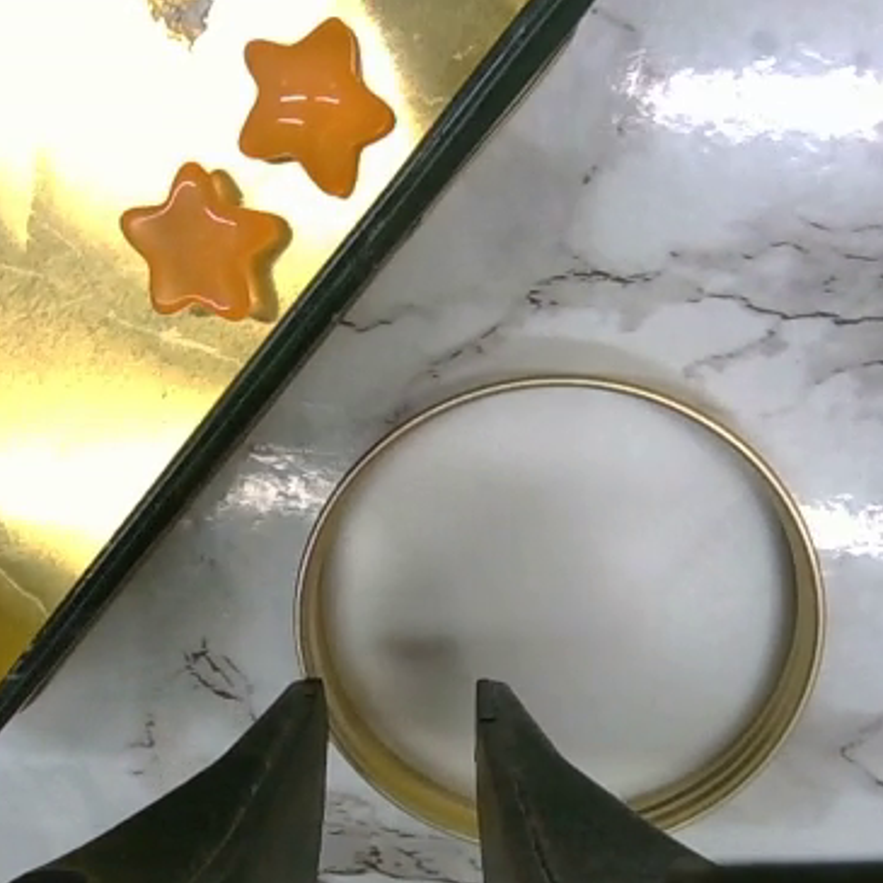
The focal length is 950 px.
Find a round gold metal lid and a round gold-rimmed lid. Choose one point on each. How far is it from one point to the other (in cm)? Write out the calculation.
Round gold metal lid: pixel (574, 540), depth ≈ 16.0 cm
Round gold-rimmed lid: pixel (371, 753), depth ≈ 17.6 cm
Gap across the image ≈ 5.2 cm
Depth gap = 17.6 - 16.0 = 1.6 cm
Straight-line distance = √(gap across the image² + depth gap²) = √(5.2² + 1.6²) = 5.4 cm
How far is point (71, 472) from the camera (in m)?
0.158
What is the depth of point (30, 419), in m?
0.155
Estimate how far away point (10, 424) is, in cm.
15.6
